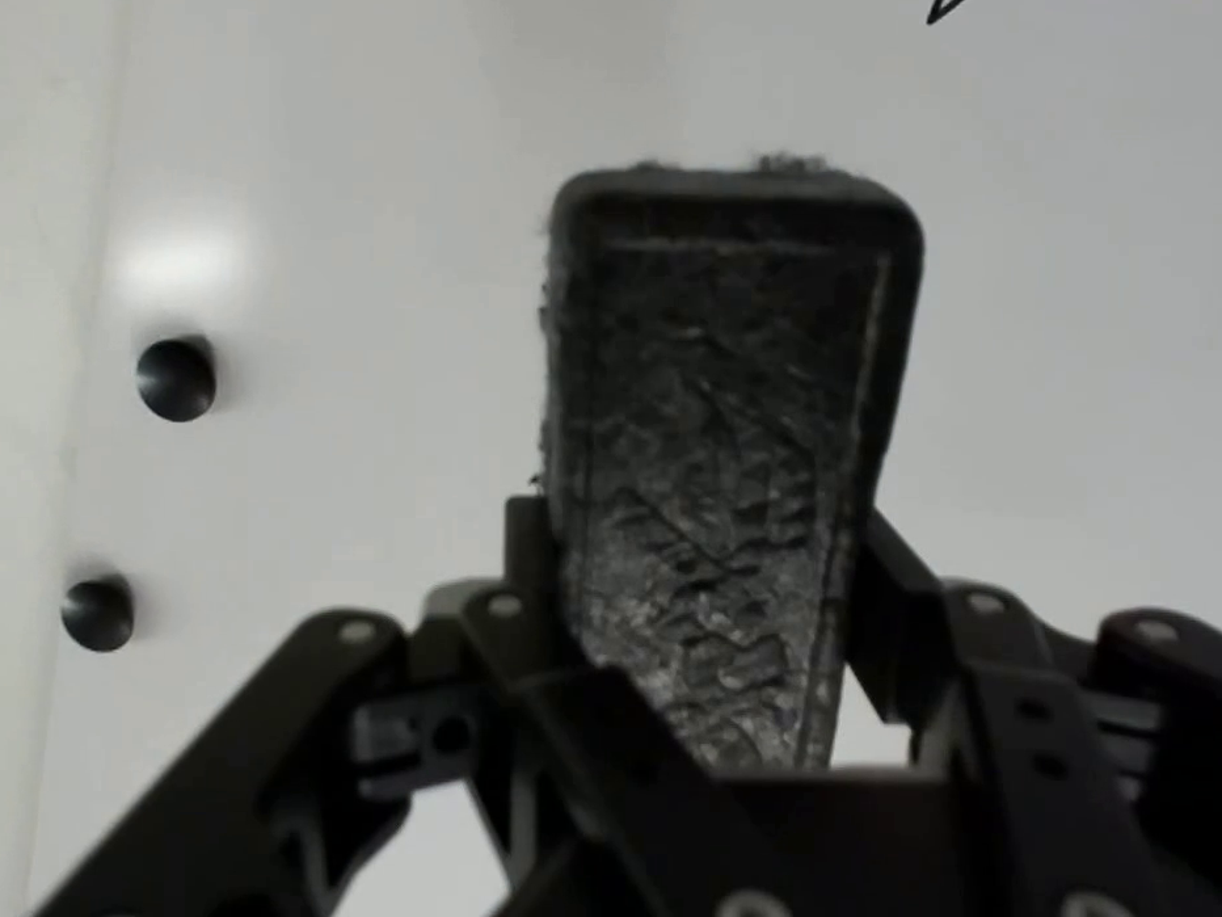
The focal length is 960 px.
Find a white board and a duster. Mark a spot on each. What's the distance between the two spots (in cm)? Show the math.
White board: at (370, 367), depth: about 34.3 cm
Duster: at (721, 420), depth: about 13.2 cm
Gap in the image plane: about 8.2 cm
Depth gap = 34.3 - 13.2 = 21.1 cm
Total distance = sqrt(gap in the image plane^2 + depth gap^2) = sqrt(8.2^2 + 21.1^2) = 22.6 cm
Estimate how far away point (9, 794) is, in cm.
40.9
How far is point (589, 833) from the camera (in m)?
0.08
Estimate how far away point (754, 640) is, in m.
0.14
